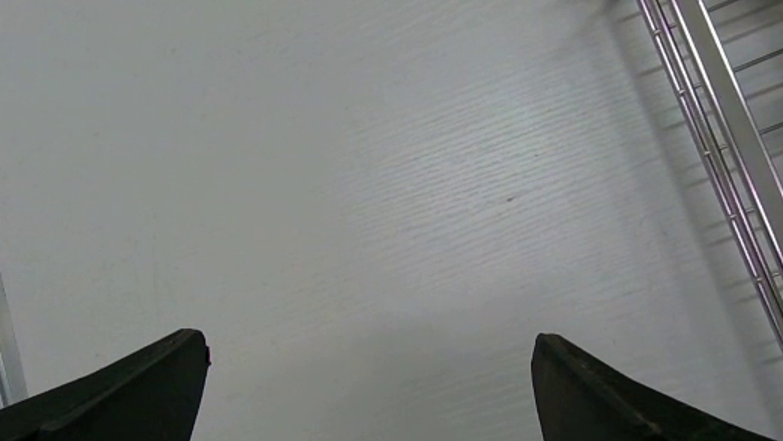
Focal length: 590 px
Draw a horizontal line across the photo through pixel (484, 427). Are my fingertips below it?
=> no
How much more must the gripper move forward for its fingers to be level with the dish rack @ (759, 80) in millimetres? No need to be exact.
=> approx. 170 mm
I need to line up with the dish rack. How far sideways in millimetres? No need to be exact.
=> 182 mm to the right
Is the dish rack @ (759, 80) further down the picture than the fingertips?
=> no
